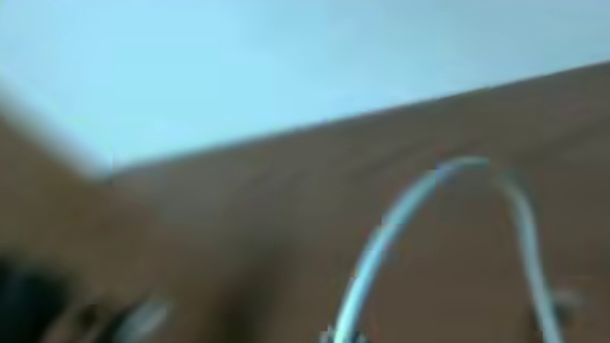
depth to the spot at pixel <531, 94> (inches):
20.7
depth to the spot at pixel <5, 244> (inches):
40.1
the spot at pixel <343, 258> or the spot at pixel <604, 179> farther away:
spot at pixel <343, 258>
